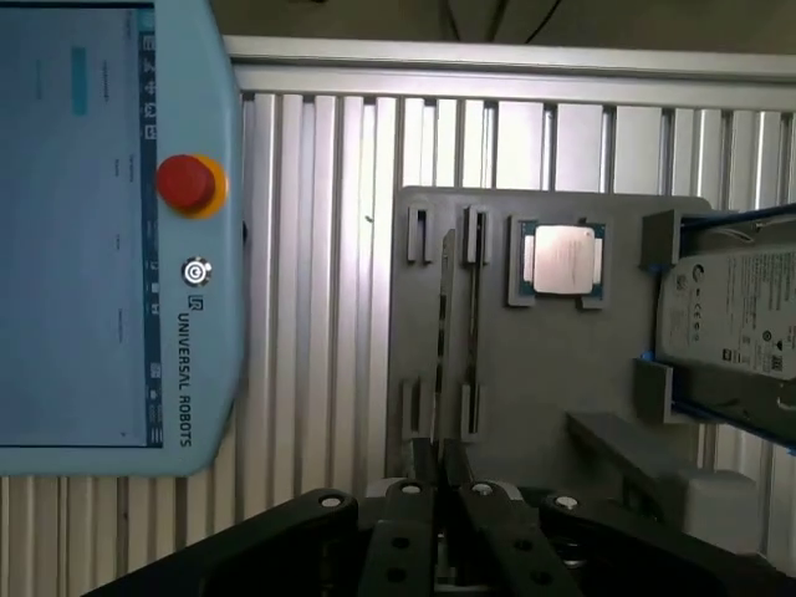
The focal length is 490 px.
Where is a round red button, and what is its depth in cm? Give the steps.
Position in the image: (187, 183)
Edge pixels: (157, 182), (214, 182)
Size in the image = 214 - 157 = 57 px
Actual size ≈ 2.9 cm
Distance from the camera = focal length · actual size / size in the image = 490 · 2.9 / 57 = 24.9 cm
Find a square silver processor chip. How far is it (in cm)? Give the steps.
Position in the image: (567, 254)
Edge pixels: (567, 225), (567, 294)
Size in the image = 294 - 225 = 69 px
Actual size ≈ 4.2 cm
Distance from the camera = focal length · actual size / size in the image = 490 · 4.2 / 69 = 29.8 cm
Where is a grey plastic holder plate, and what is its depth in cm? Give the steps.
Position in the image: (556, 355)
Edge pixels: (539, 485), (552, 193)
Size in the image = √((552 - 539)² + (485 - 193)²) = 292 px
Actual size ≈ 19.2 cm
Distance from the camera = focal length · actual size / size in the image = 490 · 19.2 / 292 = 32.2 cm
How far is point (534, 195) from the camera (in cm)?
31.6
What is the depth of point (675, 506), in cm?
19.3
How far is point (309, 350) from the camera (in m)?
0.33
